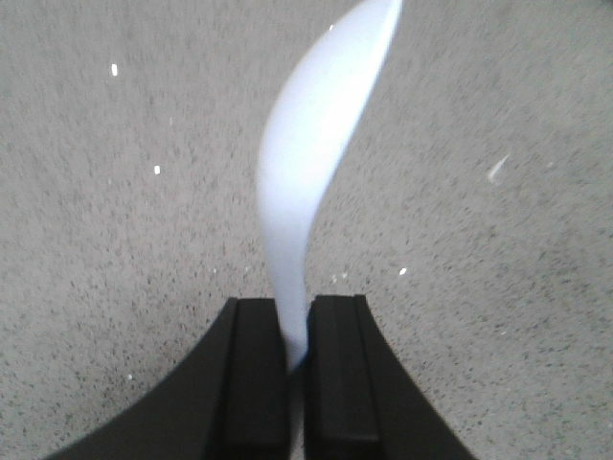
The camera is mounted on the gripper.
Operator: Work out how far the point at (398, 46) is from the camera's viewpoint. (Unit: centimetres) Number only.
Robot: 46
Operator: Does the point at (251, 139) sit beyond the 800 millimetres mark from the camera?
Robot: nope
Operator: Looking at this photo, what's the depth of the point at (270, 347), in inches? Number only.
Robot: 4
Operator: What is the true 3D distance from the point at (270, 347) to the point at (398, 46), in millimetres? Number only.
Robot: 424
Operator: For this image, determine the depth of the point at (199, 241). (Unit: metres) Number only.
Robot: 0.35
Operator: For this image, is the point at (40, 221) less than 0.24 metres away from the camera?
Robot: nope
